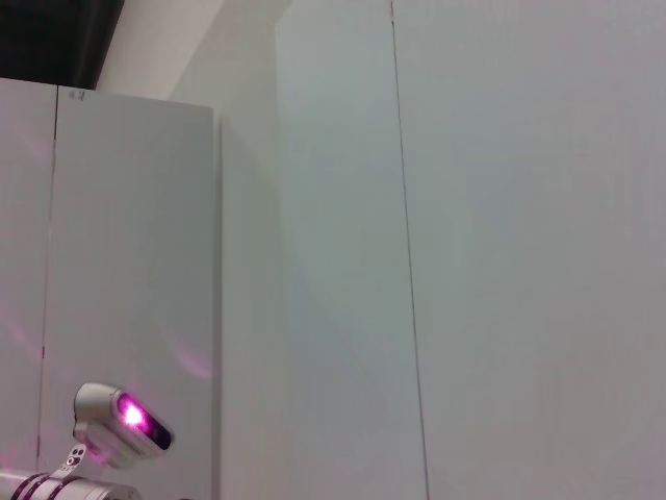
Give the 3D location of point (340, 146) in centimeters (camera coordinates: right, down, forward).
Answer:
(0.1, -14.6, 86.8)

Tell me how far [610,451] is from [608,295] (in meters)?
0.124

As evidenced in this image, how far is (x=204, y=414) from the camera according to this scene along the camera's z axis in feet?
4.277

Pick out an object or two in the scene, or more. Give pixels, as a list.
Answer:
- glowing pink light (132,415)

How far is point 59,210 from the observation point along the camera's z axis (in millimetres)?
1252

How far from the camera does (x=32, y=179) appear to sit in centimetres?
124.1

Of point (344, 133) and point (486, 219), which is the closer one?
point (486, 219)

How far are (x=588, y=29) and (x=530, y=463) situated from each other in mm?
379

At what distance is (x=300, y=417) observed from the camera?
0.948 m

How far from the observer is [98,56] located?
2.374 metres

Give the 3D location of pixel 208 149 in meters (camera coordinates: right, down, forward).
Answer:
(-0.280, -0.219, 1.348)

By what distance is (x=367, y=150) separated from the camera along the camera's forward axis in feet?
2.654

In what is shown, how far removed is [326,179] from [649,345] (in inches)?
20.42

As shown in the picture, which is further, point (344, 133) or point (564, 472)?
point (344, 133)

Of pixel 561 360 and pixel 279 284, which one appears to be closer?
pixel 561 360

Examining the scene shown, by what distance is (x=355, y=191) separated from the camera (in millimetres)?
830

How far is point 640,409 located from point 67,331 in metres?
1.071

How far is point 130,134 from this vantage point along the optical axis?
130.4cm
